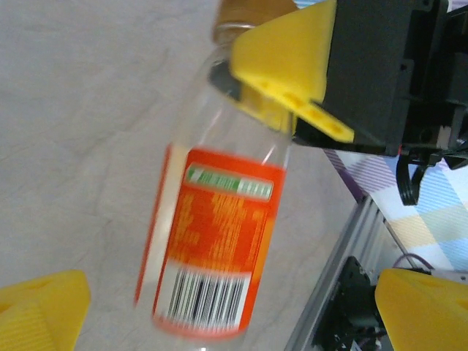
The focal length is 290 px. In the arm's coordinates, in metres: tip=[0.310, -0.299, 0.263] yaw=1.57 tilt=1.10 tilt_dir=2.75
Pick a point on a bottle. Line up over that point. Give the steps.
Bottle: at (219, 241)
Spot straight below the gripper: (184, 295)
Gap right in the image ≈ 0.007 m
Gap up in the image ≈ 0.019 m
Image right, in the arm's axes = (cos(yaw), sin(yaw)) = (cos(1.57), sin(1.57)) = (0.001, 1.000)
Image up, in the arm's axes = (-sin(yaw), cos(yaw)) = (-1.000, 0.001)
Move = gap right × image right + gap up × image up = 0.007 × (0.001, 1.000) + 0.019 × (-1.000, 0.001) = (-0.019, 0.007) m
New position = tip + move = (0.310, -0.299) + (-0.019, 0.007) = (0.291, -0.292) m
Distance to move = √((-0.019)² + 0.007²) = 0.02025 m
Lined up already (within 0.02 m)? 0.02025 ≥ 0.02, so no
